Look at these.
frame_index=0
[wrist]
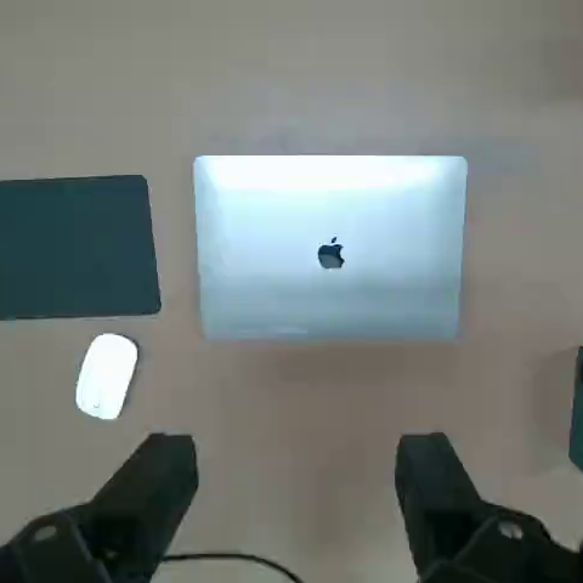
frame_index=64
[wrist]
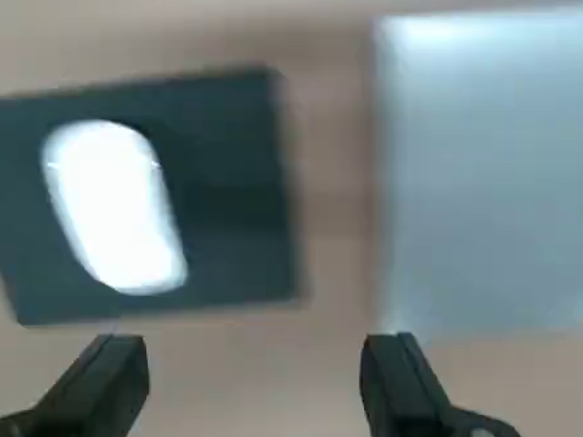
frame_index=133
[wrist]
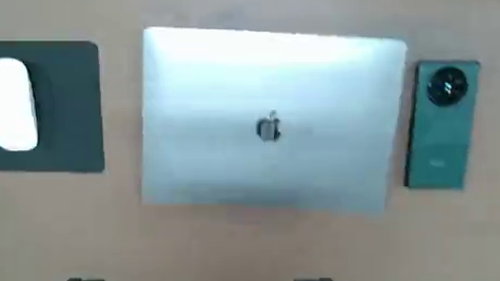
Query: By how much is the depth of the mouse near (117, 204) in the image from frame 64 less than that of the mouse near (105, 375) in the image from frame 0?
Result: 26.9 cm.
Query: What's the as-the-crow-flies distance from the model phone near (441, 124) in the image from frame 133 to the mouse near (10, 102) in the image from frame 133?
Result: 52.1 cm.
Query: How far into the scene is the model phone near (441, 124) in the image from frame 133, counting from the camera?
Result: 50.2 cm.
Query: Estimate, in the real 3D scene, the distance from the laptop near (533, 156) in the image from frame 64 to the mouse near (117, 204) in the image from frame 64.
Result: 24.9 cm.
